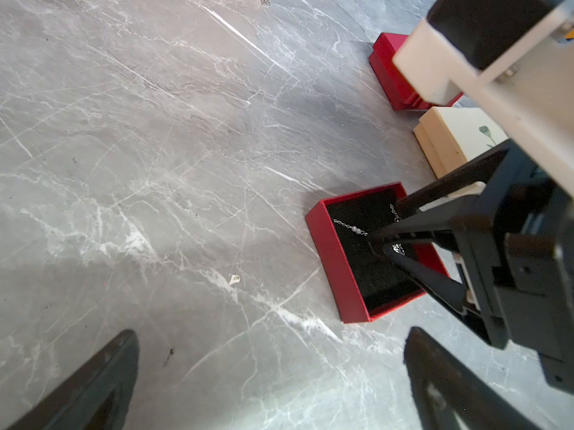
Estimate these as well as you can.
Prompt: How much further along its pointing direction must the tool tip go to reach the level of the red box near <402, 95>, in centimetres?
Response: 25

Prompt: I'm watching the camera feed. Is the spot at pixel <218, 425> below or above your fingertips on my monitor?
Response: below

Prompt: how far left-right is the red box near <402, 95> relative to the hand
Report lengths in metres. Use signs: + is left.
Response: -0.14

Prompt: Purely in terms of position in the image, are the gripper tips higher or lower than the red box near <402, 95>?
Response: lower

